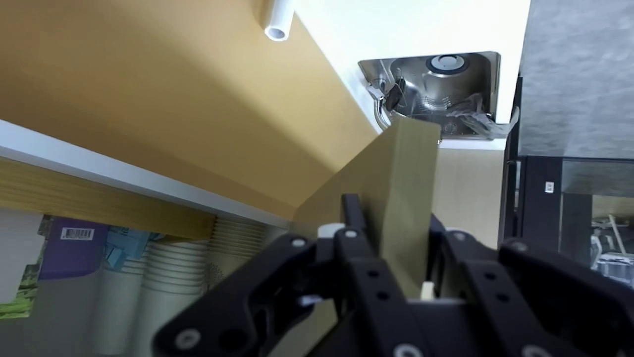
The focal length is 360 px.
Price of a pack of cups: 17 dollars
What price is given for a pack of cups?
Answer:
The pack of cups is priced at 17 dollars.
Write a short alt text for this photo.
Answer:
A black robotic gripper holds the edge of an open cabinet door, with stacked cups on a shelf and a sink below.
Hey, which is nearer the camera, pixel x=287, y=55 or the sink at x=421, y=84?
Answer:
I'd say pixel x=287, y=55.
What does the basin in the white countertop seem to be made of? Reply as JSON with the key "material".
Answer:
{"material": "metal"}
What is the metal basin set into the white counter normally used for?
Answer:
Washing dishes or hands
